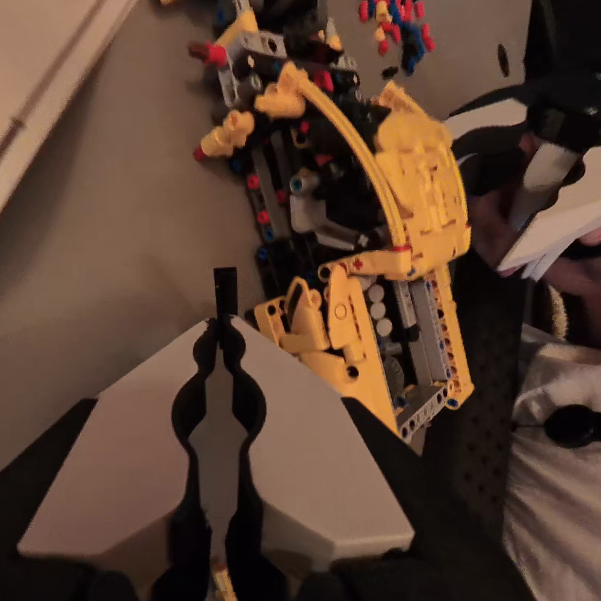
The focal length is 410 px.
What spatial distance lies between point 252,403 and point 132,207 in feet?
0.323

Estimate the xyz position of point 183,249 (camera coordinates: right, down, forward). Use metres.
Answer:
(-0.050, -0.020, 0.169)

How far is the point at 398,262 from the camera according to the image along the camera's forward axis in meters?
0.165

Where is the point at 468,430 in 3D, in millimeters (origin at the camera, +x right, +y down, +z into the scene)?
(115, 94, 310)

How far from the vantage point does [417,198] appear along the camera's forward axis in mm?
179

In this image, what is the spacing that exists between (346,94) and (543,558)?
1.111ft

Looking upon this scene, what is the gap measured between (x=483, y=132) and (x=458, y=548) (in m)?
0.259

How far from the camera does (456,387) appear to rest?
233 mm

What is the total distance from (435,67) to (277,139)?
0.270m

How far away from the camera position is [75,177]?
0.139m

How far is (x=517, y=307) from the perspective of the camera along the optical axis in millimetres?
425

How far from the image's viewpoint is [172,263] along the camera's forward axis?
164mm

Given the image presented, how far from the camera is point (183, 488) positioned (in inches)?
2.64

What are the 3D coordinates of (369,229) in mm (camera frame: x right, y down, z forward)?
(26, -28, 186)

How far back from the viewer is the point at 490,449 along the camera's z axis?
333mm

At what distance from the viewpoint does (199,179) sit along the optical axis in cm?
18.3
